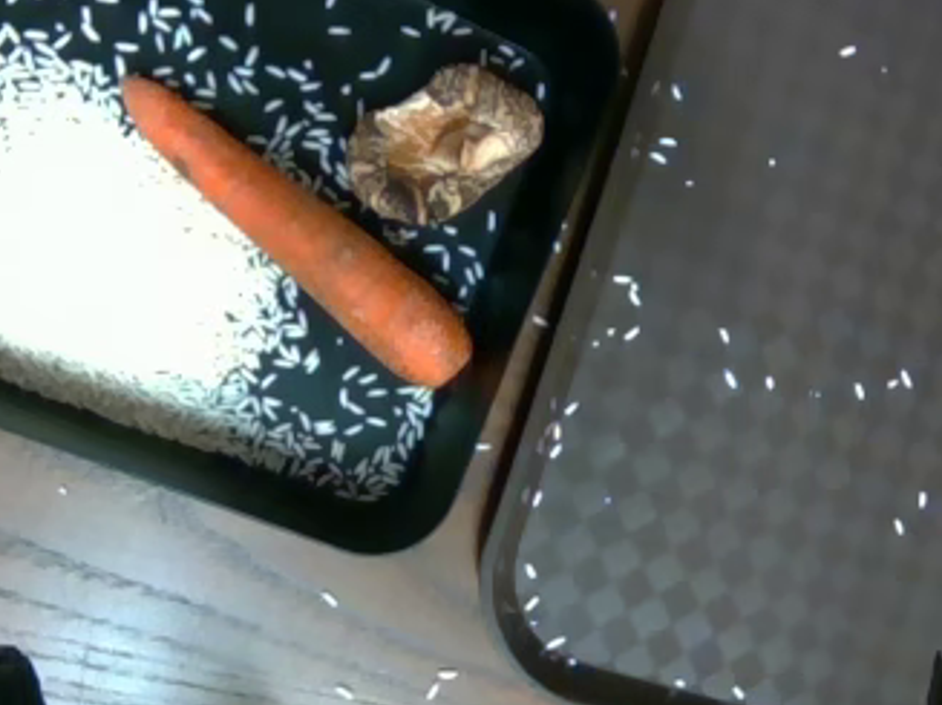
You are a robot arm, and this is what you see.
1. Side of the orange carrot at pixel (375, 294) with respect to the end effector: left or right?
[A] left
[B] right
[A]
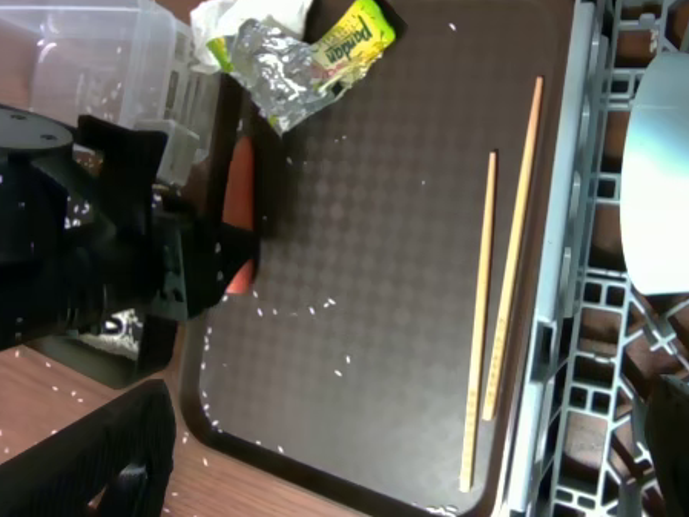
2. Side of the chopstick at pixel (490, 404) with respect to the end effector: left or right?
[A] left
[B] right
[B]
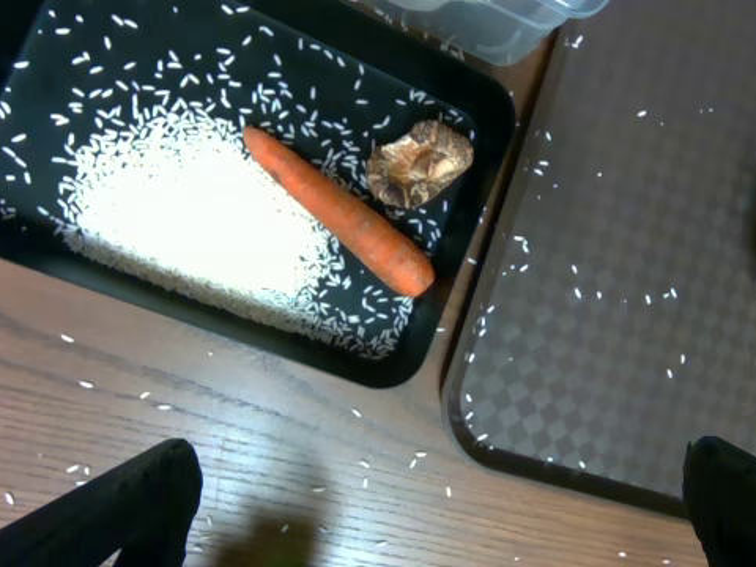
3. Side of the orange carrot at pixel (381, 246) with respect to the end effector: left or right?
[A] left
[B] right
[A]
